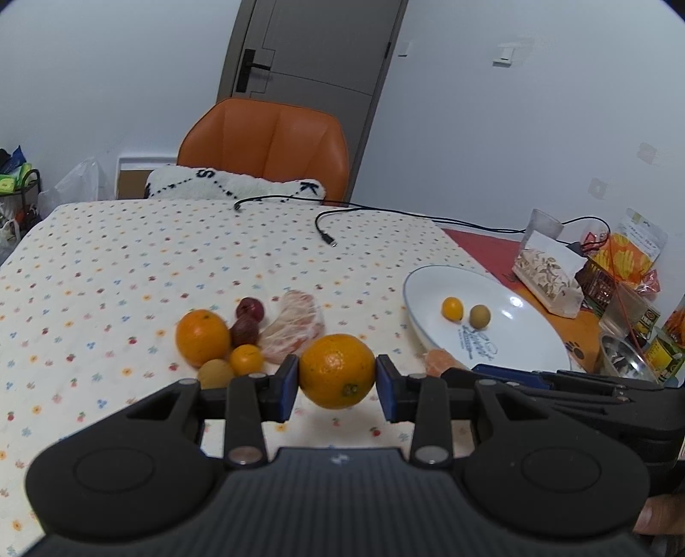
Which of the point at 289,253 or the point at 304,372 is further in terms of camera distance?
the point at 289,253

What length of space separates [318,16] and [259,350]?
5.764ft

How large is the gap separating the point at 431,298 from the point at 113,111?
1.696 metres

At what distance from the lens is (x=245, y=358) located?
0.210m

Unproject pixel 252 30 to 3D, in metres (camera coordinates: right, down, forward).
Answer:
(-0.429, -1.264, 1.150)

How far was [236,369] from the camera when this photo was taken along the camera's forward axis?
20.7 cm

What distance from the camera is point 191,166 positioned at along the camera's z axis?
0.746 m

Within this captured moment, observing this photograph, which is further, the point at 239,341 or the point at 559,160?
the point at 559,160

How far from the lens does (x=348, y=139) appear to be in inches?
67.62

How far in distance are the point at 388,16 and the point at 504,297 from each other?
71.60 inches

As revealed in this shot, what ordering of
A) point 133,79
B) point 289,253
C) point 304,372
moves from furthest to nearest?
1. point 133,79
2. point 289,253
3. point 304,372

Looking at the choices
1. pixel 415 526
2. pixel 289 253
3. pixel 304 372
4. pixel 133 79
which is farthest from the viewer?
pixel 133 79

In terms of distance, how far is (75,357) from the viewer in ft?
0.580

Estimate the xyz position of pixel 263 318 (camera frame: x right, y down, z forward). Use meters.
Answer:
(-0.065, 0.027, 0.265)

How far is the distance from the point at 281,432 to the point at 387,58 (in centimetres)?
193.2

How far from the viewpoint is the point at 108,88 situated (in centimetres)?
102.1

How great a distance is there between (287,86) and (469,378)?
1695mm

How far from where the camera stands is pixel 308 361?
0.143 meters

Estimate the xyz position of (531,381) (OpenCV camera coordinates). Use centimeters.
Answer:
(11.9, 5.9, 16.7)

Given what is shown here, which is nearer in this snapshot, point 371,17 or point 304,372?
point 304,372

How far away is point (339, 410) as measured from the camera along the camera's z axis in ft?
0.712

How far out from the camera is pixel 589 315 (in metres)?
0.512

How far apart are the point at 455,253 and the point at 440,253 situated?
39 mm
